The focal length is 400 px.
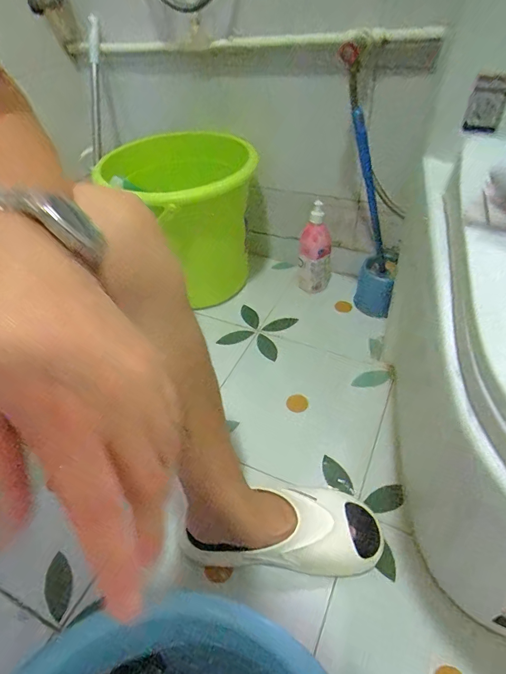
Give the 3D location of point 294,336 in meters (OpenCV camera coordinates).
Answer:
(0.091, -0.001, 0.866)

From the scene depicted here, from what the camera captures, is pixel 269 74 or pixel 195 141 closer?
pixel 269 74

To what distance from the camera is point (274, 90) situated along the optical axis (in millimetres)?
844

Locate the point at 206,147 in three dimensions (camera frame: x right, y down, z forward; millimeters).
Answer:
(-105, -428, 895)

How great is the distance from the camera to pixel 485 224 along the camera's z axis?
320 mm

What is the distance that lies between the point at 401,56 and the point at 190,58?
1.542 feet

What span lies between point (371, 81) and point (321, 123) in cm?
12.3

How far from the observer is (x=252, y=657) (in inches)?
15.47

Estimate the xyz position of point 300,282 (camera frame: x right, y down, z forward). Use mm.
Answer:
(113, -131, 955)

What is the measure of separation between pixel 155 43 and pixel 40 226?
94.0 cm

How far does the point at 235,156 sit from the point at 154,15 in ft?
1.221

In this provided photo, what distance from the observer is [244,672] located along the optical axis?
39.2 cm

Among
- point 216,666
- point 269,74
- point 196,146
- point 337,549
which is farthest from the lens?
point 196,146

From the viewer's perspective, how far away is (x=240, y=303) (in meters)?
0.966

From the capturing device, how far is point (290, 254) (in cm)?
96.6

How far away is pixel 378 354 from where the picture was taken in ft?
2.663

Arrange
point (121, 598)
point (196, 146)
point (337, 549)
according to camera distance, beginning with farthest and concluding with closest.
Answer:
point (196, 146), point (337, 549), point (121, 598)

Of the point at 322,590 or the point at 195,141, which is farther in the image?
the point at 195,141

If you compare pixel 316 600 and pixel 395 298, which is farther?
pixel 395 298

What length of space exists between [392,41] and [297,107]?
239 mm

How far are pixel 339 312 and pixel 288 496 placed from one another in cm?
47.0

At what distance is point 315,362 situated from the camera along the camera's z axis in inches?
32.07

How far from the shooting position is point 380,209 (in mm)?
795
